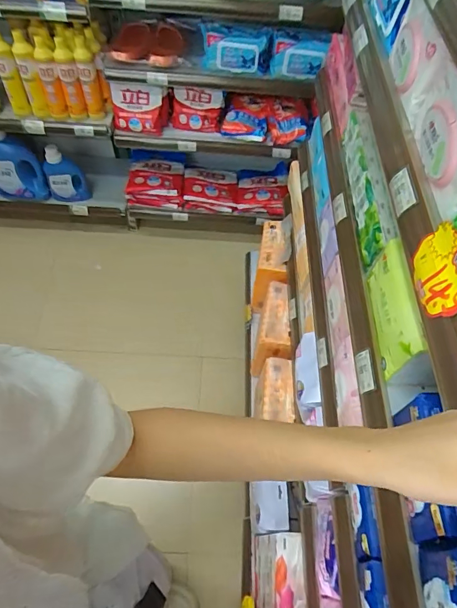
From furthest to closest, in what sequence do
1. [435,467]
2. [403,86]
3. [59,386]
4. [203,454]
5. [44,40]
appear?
[44,40], [403,86], [203,454], [59,386], [435,467]

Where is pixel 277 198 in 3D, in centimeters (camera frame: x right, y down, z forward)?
(18.1, -39.5, 155.1)

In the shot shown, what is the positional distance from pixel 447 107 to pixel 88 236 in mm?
1513

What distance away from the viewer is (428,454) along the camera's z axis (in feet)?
0.854

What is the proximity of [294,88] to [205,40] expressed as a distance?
296 millimetres

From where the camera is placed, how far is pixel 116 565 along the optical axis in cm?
40.8

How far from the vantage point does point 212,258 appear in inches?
65.79

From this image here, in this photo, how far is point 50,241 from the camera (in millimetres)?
1716

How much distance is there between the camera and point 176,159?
5.342ft

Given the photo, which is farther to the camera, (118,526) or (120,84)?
(120,84)

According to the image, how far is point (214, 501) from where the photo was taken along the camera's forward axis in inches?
47.33

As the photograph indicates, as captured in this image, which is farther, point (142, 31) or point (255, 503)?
point (142, 31)

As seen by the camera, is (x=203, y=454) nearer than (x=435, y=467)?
No

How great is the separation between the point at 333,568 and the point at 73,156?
63.42 inches

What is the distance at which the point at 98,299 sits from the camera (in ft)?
5.516

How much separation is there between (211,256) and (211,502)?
2.959 feet

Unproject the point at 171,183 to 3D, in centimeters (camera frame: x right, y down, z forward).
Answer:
(-21.6, -45.7, 156.3)

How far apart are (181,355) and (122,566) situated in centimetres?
107.6

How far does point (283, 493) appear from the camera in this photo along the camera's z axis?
948 millimetres

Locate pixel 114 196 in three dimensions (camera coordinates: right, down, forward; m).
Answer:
(-0.441, -0.415, 1.606)

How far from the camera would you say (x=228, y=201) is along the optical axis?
158.3 centimetres

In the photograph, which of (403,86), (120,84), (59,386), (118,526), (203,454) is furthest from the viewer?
(120,84)

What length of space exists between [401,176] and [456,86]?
0.104 metres
